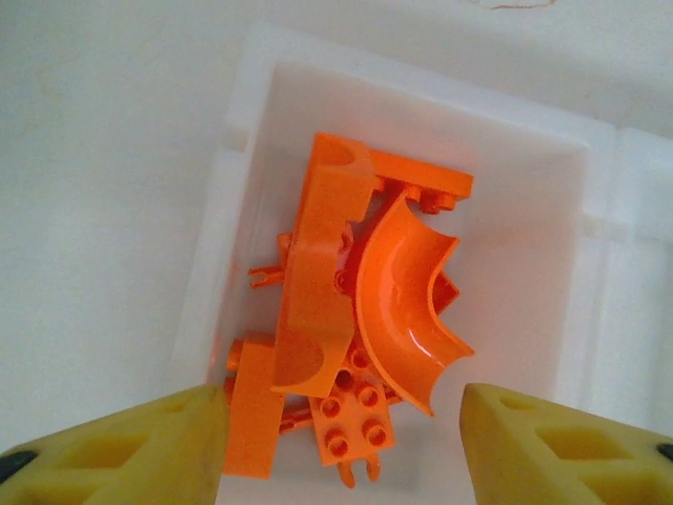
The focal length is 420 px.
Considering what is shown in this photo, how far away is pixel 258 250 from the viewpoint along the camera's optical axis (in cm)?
18.1

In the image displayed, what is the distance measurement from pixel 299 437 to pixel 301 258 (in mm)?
88

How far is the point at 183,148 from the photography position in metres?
0.181

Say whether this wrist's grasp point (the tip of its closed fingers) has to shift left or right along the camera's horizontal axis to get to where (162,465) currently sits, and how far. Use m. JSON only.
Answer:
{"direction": "left", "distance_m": 0.028}

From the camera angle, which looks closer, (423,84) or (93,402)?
(423,84)

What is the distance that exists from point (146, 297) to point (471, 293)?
140mm

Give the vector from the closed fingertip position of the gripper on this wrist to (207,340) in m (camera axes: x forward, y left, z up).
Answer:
(0.014, 0.035, 0.012)

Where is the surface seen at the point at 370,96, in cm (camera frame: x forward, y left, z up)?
(12.5, -1.0, 4.7)

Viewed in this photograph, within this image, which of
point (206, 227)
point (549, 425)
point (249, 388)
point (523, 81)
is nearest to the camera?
point (549, 425)

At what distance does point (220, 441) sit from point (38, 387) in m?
0.123

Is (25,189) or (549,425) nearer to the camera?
(549,425)

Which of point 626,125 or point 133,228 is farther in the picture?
point 626,125

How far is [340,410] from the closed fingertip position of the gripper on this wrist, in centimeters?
7.5

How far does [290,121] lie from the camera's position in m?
0.155

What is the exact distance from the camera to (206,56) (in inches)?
7.27

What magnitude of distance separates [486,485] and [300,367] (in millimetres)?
73

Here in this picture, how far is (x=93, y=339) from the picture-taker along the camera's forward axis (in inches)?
6.71

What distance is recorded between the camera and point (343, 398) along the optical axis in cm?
16.3

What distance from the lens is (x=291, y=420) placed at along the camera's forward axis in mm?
168

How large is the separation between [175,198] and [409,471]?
16.3 centimetres

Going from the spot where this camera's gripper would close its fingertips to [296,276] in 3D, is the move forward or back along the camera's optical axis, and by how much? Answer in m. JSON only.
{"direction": "forward", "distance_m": 0.048}

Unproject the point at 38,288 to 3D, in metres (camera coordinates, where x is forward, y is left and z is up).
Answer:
(0.168, 0.123, -0.015)

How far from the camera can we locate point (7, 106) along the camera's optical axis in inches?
6.68

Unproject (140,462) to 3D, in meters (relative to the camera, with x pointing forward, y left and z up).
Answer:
(0.061, 0.029, -0.031)

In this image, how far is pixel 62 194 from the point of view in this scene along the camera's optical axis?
0.171 m

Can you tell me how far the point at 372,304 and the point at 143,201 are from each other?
4.23 inches

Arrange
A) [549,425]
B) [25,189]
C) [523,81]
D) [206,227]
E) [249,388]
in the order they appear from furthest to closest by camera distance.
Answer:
[523,81] → [25,189] → [249,388] → [206,227] → [549,425]
